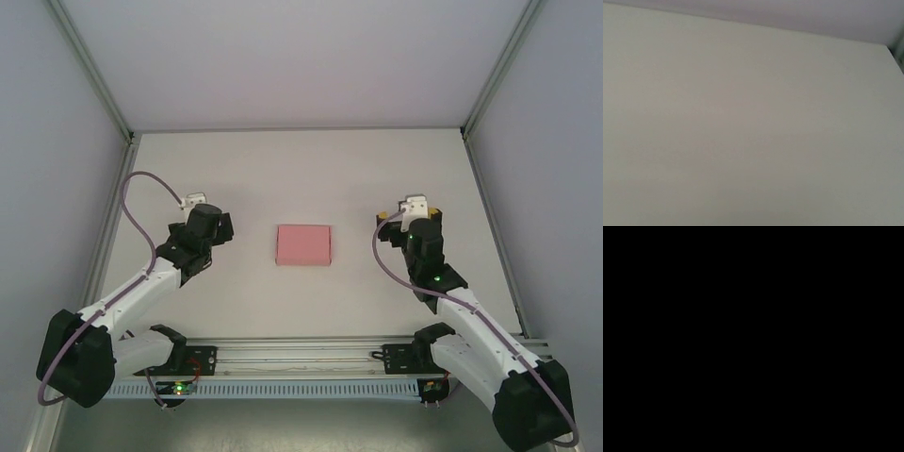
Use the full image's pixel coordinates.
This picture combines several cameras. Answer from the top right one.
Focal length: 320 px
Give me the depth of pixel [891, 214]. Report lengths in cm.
approximately 32.0 cm

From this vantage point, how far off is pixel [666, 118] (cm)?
approximately 34.2 cm

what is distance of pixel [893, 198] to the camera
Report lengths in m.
approximately 0.334 m

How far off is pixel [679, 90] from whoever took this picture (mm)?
approximately 378 mm

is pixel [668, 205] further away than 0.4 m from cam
no

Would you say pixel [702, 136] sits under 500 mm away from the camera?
yes

